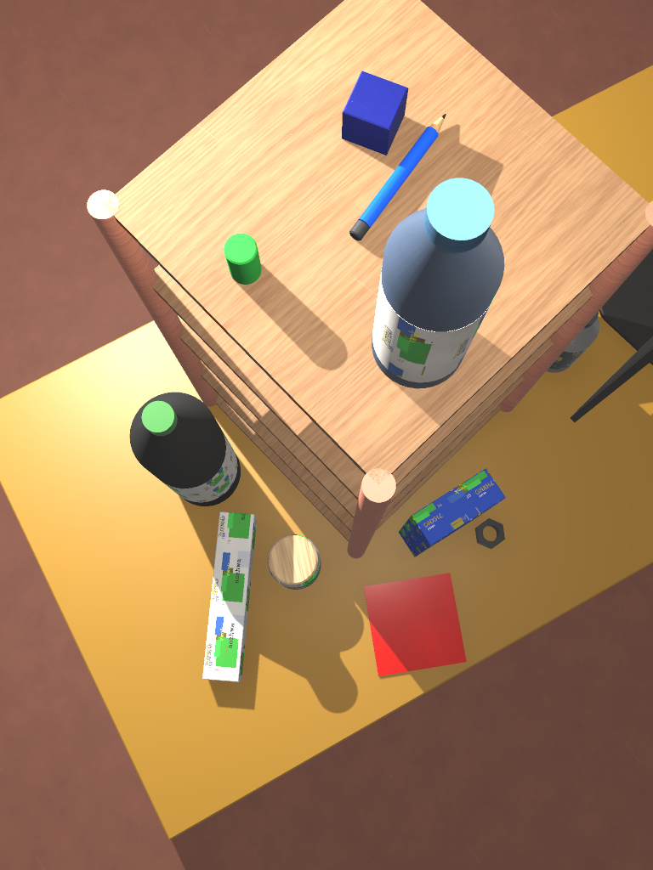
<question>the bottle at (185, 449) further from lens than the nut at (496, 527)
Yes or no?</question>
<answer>no</answer>
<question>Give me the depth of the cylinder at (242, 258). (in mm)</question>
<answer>547 mm</answer>
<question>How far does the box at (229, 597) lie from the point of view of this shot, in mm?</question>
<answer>1029 mm</answer>
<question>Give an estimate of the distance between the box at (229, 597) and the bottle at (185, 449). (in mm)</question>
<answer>262 mm</answer>
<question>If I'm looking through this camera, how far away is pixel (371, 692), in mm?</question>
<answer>1044 mm</answer>
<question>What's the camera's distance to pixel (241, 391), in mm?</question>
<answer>839 mm</answer>
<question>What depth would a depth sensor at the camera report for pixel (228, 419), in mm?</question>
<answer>1115 mm</answer>
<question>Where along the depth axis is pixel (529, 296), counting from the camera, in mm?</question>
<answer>579 mm</answer>
